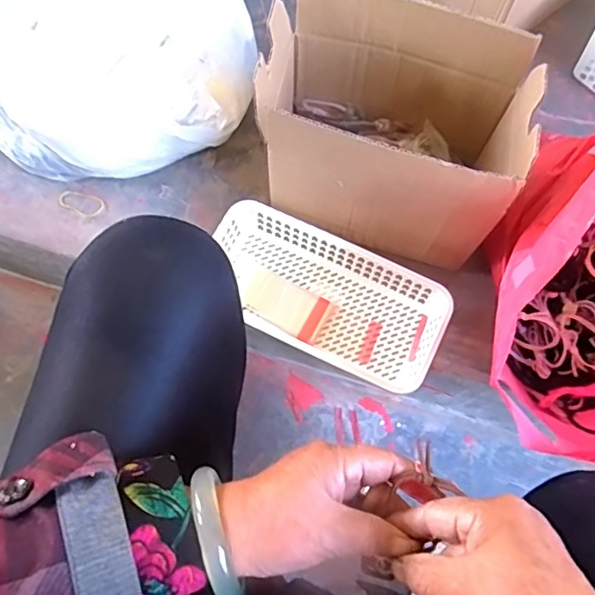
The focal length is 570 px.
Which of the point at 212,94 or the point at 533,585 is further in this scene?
the point at 212,94

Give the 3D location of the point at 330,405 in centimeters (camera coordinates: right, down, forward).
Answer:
(4.7, 15.2, 80.0)

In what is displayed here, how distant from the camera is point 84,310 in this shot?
0.371 m

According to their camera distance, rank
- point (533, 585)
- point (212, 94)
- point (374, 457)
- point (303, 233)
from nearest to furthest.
1. point (533, 585)
2. point (374, 457)
3. point (212, 94)
4. point (303, 233)

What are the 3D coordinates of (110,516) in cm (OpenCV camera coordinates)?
(-9.6, 11.3, 28.9)

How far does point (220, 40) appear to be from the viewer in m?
0.675

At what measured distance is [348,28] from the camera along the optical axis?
555 millimetres

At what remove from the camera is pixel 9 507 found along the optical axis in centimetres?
29.2

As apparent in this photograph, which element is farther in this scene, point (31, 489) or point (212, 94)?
point (212, 94)

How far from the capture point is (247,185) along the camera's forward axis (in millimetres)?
704

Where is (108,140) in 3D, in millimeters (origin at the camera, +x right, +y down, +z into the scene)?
(-206, -171, 620)

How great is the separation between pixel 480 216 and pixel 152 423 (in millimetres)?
345

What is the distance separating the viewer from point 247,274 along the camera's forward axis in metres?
0.666

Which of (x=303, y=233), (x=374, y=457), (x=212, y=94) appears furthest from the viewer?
(x=303, y=233)

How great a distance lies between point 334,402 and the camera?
0.801 m

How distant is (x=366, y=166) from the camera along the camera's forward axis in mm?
509

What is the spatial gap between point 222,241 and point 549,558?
0.471 metres

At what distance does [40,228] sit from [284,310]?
1.035ft

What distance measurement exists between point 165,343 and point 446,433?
0.532 meters

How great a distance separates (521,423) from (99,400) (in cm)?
32.1

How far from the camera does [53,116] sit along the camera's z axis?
0.613 meters

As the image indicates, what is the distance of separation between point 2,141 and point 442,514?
643 mm

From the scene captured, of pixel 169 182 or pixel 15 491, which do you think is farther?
pixel 169 182
